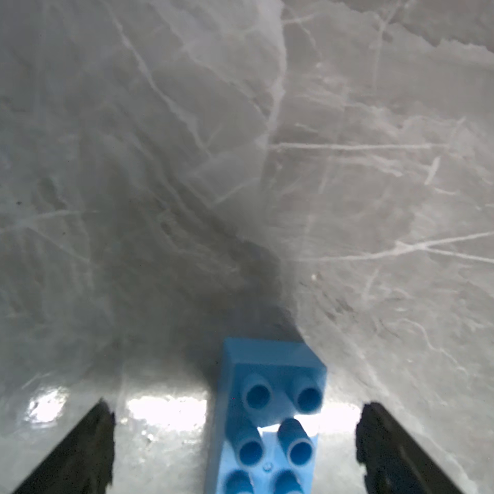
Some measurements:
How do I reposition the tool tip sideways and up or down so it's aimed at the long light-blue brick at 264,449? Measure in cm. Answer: 0.6 right, 1.5 down
